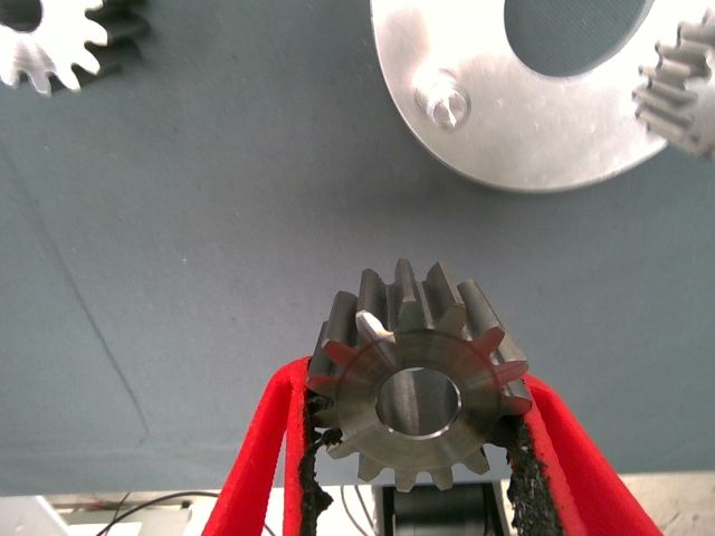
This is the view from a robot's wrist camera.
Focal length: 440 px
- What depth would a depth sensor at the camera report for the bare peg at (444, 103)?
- 165 millimeters.
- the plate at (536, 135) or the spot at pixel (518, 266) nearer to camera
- The plate at (536, 135).
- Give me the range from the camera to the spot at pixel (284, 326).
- 234 millimeters.
